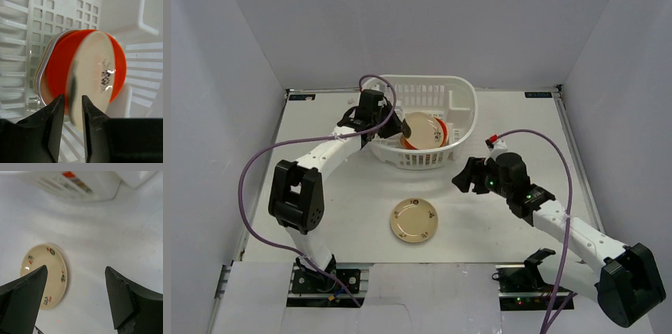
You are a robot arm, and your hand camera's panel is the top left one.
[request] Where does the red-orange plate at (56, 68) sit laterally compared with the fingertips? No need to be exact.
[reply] Left: 1 in.
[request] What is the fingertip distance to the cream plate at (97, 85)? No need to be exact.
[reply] 4 in.
